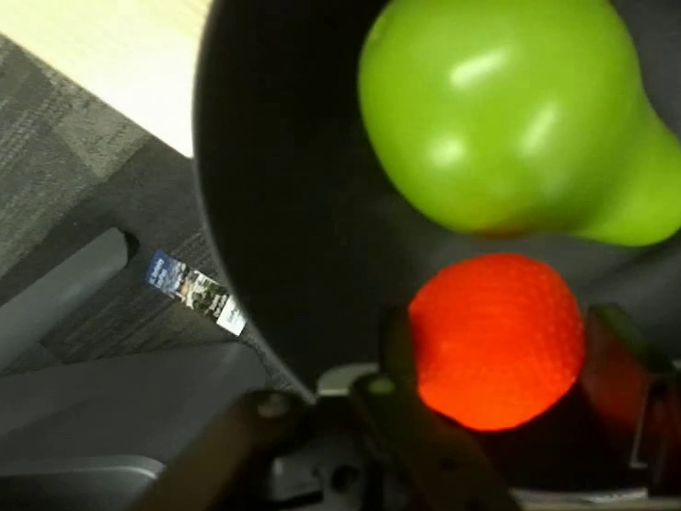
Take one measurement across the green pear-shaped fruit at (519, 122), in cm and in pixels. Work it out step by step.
Physical size ~ 7.5 cm
Edge pixels: (364, 122), (661, 122)
Size in the image = 661 - 364 = 297 px
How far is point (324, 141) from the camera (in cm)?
19.2
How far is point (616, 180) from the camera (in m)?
0.168
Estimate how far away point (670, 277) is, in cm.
20.7
